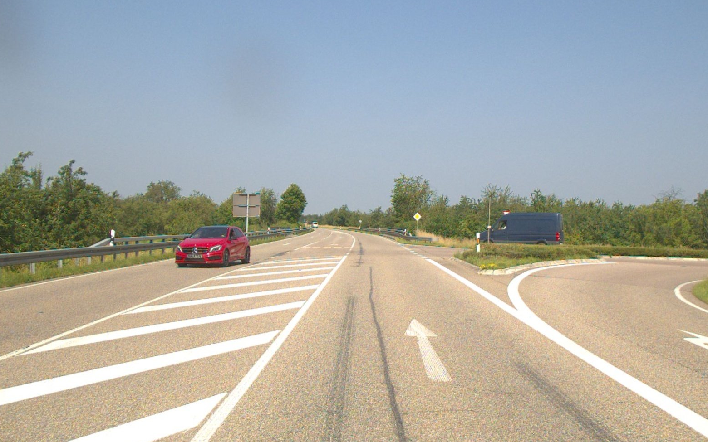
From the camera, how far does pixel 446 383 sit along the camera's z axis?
7295 millimetres

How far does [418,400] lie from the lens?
21.7 feet

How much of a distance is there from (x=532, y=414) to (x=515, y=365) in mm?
2308

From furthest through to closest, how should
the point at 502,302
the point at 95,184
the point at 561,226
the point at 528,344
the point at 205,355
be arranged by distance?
the point at 561,226 > the point at 95,184 > the point at 502,302 > the point at 528,344 > the point at 205,355

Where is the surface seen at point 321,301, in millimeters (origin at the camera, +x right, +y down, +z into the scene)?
(-676, 1578, 15030)

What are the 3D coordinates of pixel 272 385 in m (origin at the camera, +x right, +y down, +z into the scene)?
(-0.79, 1.53, 7.17)

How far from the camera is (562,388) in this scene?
7.18m

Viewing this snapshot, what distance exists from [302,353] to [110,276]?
48.4 ft

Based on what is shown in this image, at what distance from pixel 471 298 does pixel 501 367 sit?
8.00m

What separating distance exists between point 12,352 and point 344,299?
7805 mm

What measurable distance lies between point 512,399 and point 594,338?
448 centimetres

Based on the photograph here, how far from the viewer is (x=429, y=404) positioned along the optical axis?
6.34 metres

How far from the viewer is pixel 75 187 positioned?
1411 inches

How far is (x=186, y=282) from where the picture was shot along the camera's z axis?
1970cm

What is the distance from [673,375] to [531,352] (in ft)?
5.95

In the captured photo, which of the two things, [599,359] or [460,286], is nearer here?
[599,359]

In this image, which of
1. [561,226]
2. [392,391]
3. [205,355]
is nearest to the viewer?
[392,391]

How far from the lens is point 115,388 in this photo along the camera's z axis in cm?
701

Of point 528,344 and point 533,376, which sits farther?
point 528,344

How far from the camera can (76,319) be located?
11936 mm

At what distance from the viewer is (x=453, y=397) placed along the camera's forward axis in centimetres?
668

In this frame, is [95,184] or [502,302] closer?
[502,302]

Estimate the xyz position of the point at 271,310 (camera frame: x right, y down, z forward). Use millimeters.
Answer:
(-1502, 1554, 13343)
